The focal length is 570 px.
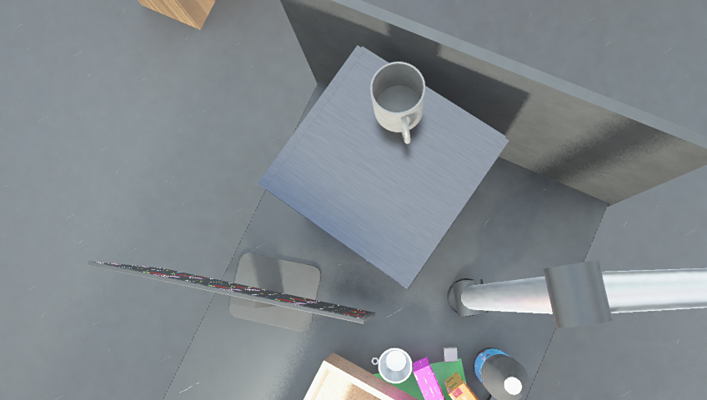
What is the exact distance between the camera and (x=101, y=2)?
2.46 metres

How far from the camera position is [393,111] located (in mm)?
1042

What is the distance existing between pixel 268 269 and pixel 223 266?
2.611 feet

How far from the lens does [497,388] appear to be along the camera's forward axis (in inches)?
45.25

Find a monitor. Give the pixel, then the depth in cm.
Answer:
[263, 277], 148.7 cm

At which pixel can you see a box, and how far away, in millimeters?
[427, 380], 1260 millimeters

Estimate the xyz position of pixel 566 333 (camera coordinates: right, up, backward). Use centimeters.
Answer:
(76.8, -48.2, -207.0)

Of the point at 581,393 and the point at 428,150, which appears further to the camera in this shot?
the point at 581,393

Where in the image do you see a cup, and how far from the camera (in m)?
(394, 365), 1.427 m

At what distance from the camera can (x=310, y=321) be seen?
1458 millimetres

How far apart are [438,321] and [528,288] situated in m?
0.61

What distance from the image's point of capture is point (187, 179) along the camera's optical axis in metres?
2.30

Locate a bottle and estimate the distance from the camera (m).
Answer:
(500, 374), 1.147 m

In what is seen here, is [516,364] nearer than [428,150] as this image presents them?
No

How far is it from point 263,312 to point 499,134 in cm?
78.2

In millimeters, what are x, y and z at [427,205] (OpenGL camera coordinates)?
(130, -10, -1013)

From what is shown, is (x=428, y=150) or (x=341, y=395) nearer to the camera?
(x=428, y=150)

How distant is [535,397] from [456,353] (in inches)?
32.94

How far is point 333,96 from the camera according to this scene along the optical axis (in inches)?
41.80

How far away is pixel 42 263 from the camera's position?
90.64 inches

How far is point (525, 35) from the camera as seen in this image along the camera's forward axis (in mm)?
2258
